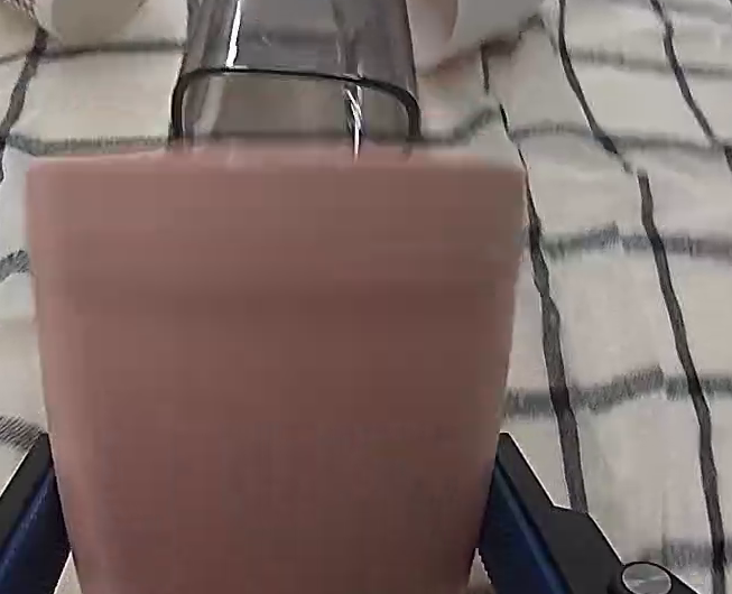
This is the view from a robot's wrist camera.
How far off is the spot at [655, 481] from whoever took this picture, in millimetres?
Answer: 183 mm or so.
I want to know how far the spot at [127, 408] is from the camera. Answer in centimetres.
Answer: Depth: 7.7 cm.
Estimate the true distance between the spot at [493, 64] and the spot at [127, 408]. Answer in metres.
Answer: Straight line: 0.222 m.
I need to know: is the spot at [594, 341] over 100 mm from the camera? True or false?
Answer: True
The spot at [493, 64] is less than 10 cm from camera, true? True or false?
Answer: False
